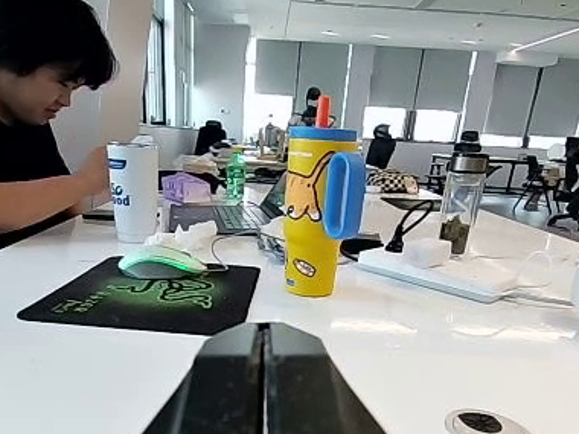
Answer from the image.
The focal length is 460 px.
- Answer this for the image: the spot at pixel (326,213) closer to the camera than the spot at pixel (520,357)? True or false?
- False.
- Need depth of the spot at pixel (552,408) from the camera.
- 0.362 metres.
- Where along the depth axis is the spot at pixel (49,300), counting from the camera?
- 0.516 metres.
- Need to know the nearer one: the spot at pixel (456,382) or the spot at pixel (331,309).
- The spot at pixel (456,382).
- What is the distance between the camera and the spot at pixel (444,408)?
- 0.348 metres.
